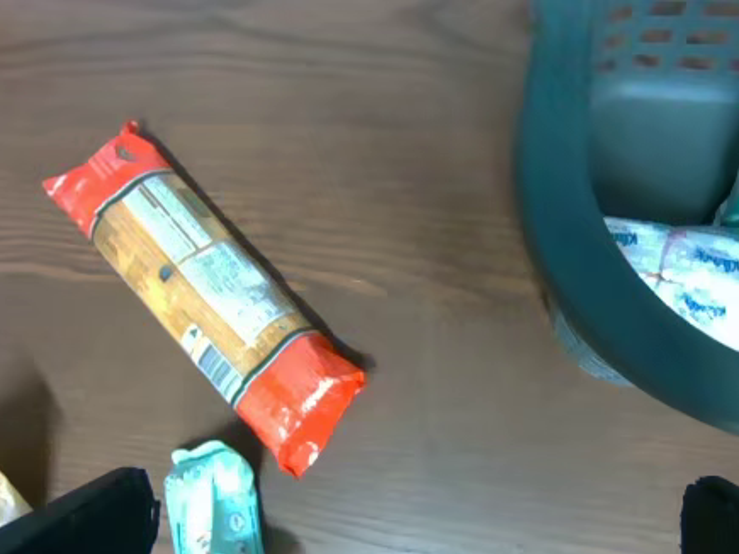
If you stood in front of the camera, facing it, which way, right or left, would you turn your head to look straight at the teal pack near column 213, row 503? Right
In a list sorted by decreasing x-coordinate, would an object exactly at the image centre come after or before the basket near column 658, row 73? After
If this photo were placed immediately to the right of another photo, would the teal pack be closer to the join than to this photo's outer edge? Yes
